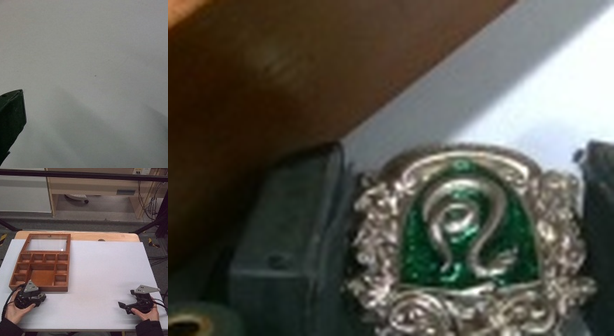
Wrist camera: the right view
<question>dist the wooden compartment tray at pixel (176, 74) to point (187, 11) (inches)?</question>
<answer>approx. 0.3 in</answer>
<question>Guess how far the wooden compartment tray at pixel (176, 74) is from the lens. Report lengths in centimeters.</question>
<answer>approx. 7.3 cm</answer>
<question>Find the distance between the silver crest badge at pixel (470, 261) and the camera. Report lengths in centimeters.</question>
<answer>approx. 8.6 cm</answer>
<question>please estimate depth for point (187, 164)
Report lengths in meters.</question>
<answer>approx. 0.088 m</answer>
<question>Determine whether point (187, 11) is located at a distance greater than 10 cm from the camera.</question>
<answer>no</answer>
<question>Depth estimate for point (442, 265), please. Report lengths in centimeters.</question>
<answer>approx. 8.5 cm</answer>
